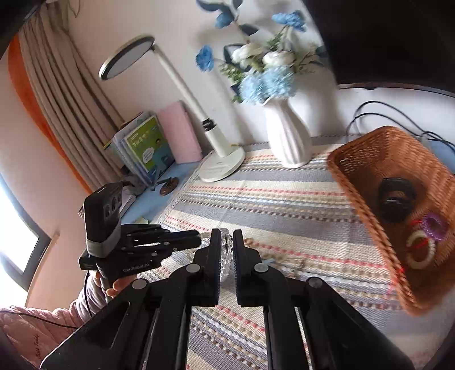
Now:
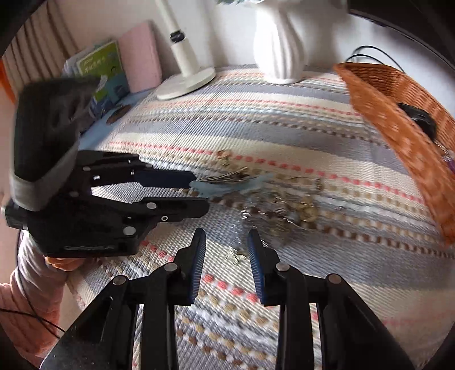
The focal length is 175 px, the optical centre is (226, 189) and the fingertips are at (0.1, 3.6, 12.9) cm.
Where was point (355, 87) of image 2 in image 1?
[339, 177]
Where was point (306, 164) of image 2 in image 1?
[298, 248]
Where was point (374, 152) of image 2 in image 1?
[352, 233]
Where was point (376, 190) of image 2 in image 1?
[343, 265]
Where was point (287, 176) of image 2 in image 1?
[284, 258]
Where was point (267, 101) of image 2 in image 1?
[281, 191]
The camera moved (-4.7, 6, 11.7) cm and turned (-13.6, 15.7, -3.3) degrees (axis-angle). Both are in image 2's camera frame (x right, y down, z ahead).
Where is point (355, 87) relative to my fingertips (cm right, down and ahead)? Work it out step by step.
Same point in image 1: (339, 177)
Lens distortion: too large to triangulate
Depth ≈ 14.2 cm
Right of the camera ≈ 15.7 cm
Down from the camera ≈ -12.5 cm
Offset = (right, down, depth) - fingertips = (15.7, -12.5, 14.2) - (0.1, 3.6, 12.9) = (15.6, -16.1, 1.3) cm
Between the fingers? no
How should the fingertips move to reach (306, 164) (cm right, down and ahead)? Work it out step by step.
Same point in image 1: (298, 248)
Lens distortion: noticeable, but triangulation still works here
Corrected for the turn = (298, 248) rotated by (13.6, -15.7, 3.3) degrees = (242, 204)
Disparity in x = 242 - 306 = -64 px
Pixels from centre = 242 - 226 = 16 px
Depth = (focal length * move right - pixels from centre * move ahead) / disparity = (175 * (-4.7) - 16 * 11.7) / (-64) = (-822.5 - 187.2) / (-64) = -1009.7 / (-64) = 15.8 cm
Right of the camera ≈ 7.8 cm
Down from the camera ≈ -2.5 cm
Offset = (right, down, depth) - fingertips = (7.8, -2.5, 15.8) - (0.1, 3.6, 12.9) = (7.7, -6.1, 2.9) cm
Between the fingers? no
